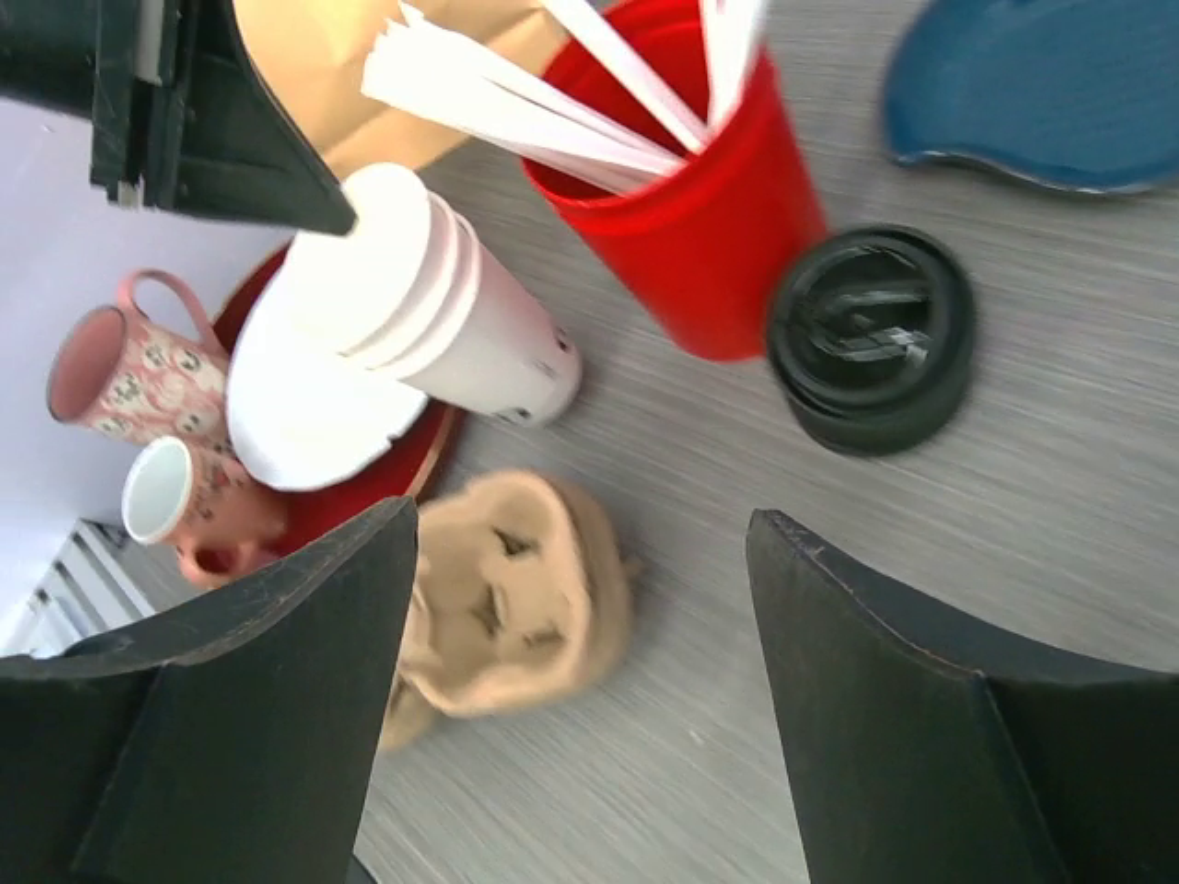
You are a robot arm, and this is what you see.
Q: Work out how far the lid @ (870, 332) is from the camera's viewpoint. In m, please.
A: About 0.299 m.
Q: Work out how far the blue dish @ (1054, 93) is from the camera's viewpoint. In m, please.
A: About 0.346 m.
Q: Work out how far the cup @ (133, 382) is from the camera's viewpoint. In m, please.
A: About 0.480 m.
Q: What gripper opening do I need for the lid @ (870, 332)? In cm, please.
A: About 8.1 cm.
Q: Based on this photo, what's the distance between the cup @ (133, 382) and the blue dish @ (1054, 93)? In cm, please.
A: About 56.3 cm.
